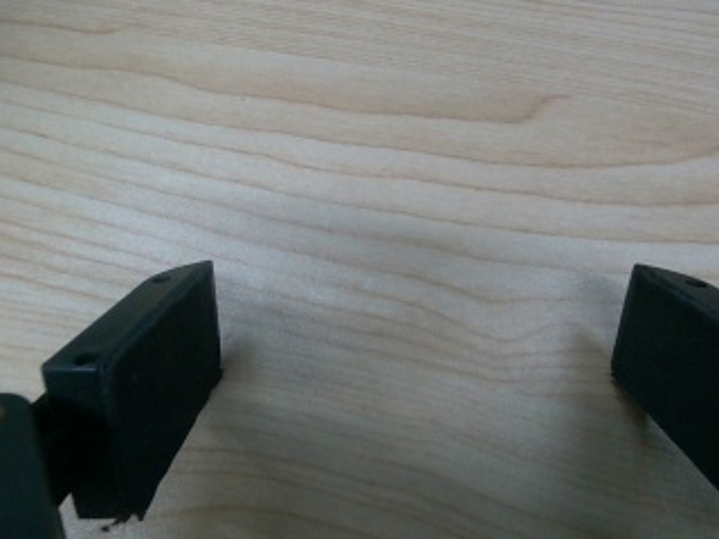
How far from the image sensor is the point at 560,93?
135 mm

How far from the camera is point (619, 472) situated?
0.090 m

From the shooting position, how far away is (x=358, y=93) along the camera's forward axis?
136 mm

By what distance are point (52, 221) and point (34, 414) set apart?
7.5cm

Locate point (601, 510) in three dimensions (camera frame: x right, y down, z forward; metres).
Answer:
(0.044, 0.044, 0.088)

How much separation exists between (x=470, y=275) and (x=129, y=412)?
7.4 centimetres

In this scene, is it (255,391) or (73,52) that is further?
(73,52)

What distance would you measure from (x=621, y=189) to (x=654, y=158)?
0.59 inches

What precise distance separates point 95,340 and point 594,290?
9.7cm

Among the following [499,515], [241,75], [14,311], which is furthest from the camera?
[241,75]

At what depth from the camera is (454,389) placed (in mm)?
98

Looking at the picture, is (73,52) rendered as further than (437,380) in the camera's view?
Yes

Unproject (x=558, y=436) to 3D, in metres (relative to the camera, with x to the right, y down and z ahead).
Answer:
(0.039, 0.032, 0.094)

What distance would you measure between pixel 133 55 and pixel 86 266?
7.1cm

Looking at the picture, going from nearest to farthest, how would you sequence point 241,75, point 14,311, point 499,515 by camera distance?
1. point 499,515
2. point 14,311
3. point 241,75

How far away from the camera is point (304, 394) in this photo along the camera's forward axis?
99 millimetres

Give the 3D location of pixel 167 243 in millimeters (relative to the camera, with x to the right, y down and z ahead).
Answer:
(-45, -6, 115)

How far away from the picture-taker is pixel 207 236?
0.116 metres

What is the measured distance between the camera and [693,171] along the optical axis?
122 mm

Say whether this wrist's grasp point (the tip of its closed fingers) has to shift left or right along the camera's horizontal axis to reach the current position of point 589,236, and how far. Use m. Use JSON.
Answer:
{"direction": "right", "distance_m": 0.044}

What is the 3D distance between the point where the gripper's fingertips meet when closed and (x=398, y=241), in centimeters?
1.3

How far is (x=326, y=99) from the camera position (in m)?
0.136

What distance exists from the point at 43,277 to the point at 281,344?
0.058m

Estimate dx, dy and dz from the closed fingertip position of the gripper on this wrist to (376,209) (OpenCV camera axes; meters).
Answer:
(-0.007, -0.021, 0.006)

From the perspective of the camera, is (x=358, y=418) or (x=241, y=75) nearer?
(x=358, y=418)

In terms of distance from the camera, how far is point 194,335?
0.080 m

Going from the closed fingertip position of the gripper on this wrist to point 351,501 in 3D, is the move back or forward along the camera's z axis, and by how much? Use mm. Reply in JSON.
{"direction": "back", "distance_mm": 23}
